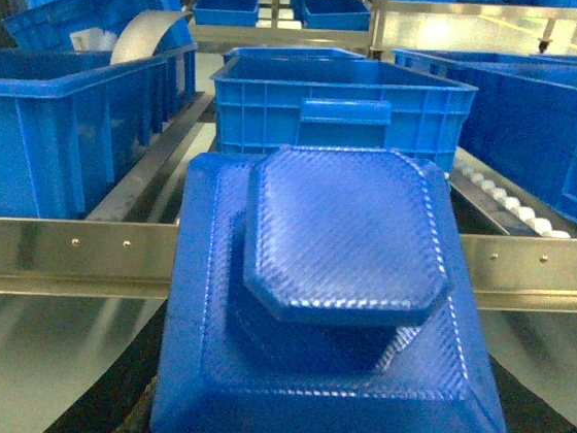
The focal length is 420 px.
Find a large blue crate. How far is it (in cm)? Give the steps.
Position in the image: (273, 102)
Endpoints: (217, 99), (464, 120)
Apparent span = √((464 − 217)² + (120 − 99)²) = 248 px
Actual span ≈ 30.8 cm
Depth = focal length × actual span / apparent span = 420 × 30.8 / 248 = 52.2 cm
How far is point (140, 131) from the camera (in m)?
0.719
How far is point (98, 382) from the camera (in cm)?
7.1
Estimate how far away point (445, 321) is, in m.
0.065
